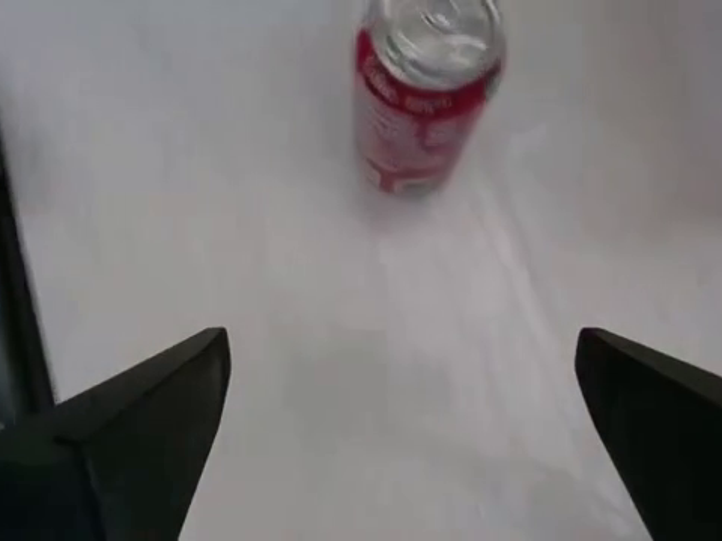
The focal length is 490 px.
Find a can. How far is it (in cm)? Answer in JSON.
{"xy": [430, 42], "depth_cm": 18.4}
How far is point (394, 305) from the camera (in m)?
0.295
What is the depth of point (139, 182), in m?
0.306
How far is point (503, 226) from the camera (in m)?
0.303
